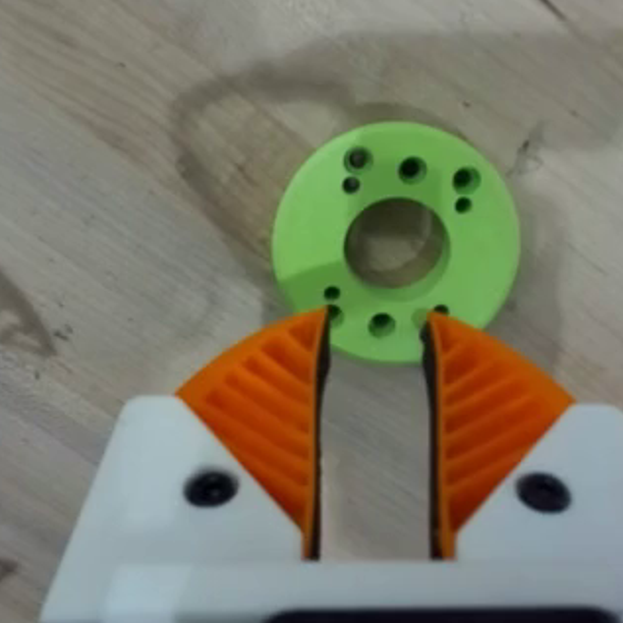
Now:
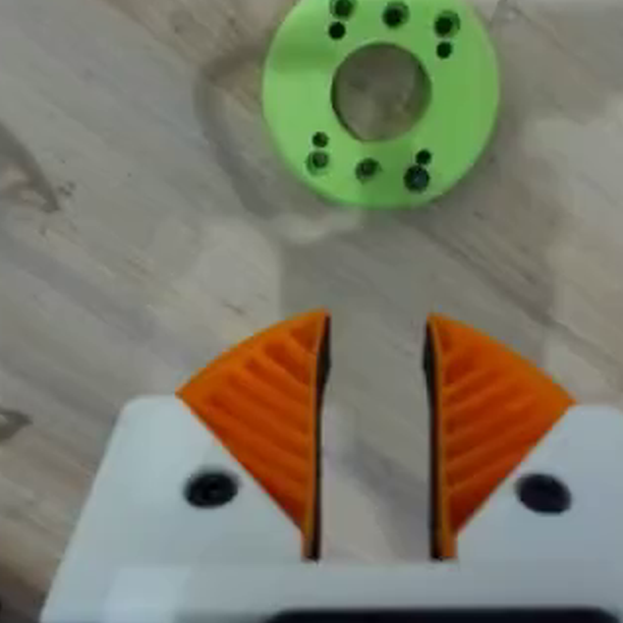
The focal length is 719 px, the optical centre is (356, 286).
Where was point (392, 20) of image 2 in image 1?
[408, 174]
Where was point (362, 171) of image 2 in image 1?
[376, 326]
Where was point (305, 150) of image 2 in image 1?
[316, 302]
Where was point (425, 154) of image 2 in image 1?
[442, 309]
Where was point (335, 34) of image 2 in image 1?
[349, 188]
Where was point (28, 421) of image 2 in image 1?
[14, 569]
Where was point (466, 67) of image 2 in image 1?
[486, 221]
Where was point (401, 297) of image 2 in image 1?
[414, 445]
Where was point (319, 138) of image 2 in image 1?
[331, 291]
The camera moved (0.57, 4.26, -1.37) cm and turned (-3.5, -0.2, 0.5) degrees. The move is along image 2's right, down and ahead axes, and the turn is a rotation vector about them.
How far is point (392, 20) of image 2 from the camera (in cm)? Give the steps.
Match in image 1: (408, 174)
Lens distortion: small
Corrected for the turn = (408, 174) rotated by (3.5, 0.2, -0.5) degrees = (410, 128)
Parallax in y = 128 − 20 = 108 px
Pixels from centre = 128 − 286 = -158 px
Depth = (focal length × move down − pixels from centre × move ahead) ÷ parallax = (719 × 4.26 − (-158) × (-1.37)) ÷ 108 = (3062.94 − 216.46) ÷ 108 = 2846.48 ÷ 108 = 26.4 cm
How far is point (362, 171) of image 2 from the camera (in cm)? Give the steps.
Match in image 1: (376, 326)
Lens distortion: small
Corrected for the turn = (376, 326) rotated by (3.5, 0.2, -0.5) degrees = (379, 282)
Parallax in y = 282 − 171 = 111 px
Pixels from centre = 282 − 286 = -4 px
Depth = (focal length × move down − pixels from centre × move ahead) ÷ parallax = (719 × 4.26 − (-4) × (-1.37)) ÷ 111 = (3062.94 − 5.48) ÷ 111 = 3057.46 ÷ 111 = 27.5 cm
